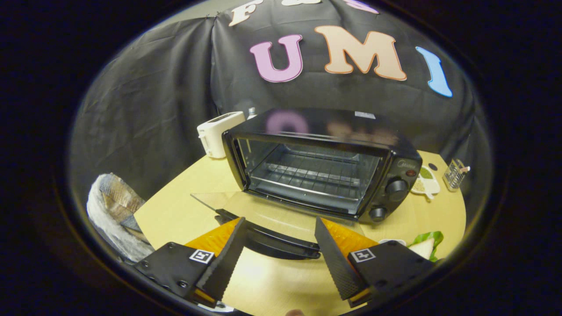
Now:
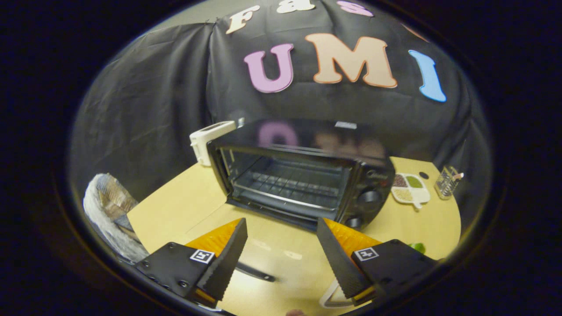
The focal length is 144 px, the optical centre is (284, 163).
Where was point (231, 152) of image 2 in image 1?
[248, 142]
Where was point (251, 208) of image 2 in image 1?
[271, 200]
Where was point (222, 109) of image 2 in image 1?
[228, 101]
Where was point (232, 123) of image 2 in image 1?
[241, 113]
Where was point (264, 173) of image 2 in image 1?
[281, 164]
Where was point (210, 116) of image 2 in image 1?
[216, 108]
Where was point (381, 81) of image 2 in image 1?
[392, 74]
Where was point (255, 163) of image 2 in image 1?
[270, 153]
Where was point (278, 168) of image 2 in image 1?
[295, 158]
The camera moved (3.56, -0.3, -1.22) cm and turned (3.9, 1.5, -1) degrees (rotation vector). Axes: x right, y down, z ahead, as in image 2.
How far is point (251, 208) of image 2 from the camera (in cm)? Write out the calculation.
Same point in image 1: (271, 200)
Lens distortion: too large to triangulate
Depth by eye ≈ 30.4 cm
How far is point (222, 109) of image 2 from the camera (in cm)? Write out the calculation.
Same point in image 1: (228, 101)
Lens distortion: too large to triangulate
Depth by eye ≈ 78.3 cm
